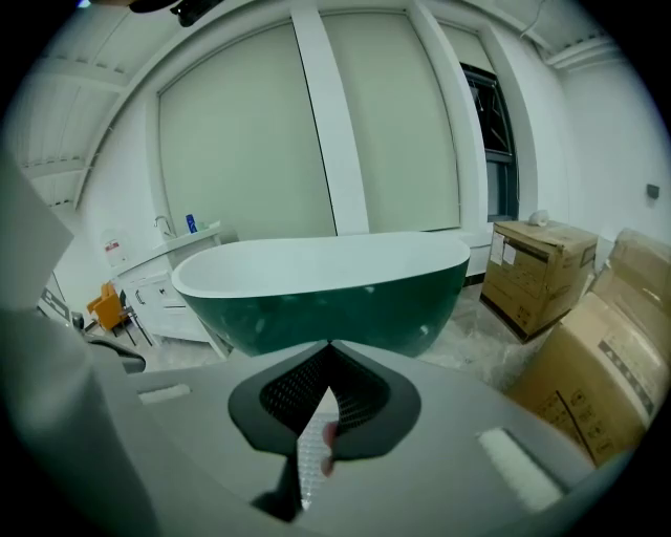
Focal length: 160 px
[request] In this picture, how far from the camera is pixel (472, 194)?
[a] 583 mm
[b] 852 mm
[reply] b
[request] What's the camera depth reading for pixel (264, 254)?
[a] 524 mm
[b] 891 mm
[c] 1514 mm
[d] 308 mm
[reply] b
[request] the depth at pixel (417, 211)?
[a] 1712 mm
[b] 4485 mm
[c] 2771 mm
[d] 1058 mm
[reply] d
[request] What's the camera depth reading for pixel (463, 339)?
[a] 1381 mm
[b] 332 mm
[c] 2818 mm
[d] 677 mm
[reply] d
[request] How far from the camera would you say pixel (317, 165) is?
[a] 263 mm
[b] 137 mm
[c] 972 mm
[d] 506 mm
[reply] c
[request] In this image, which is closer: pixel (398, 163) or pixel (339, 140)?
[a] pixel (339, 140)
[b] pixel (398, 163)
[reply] a
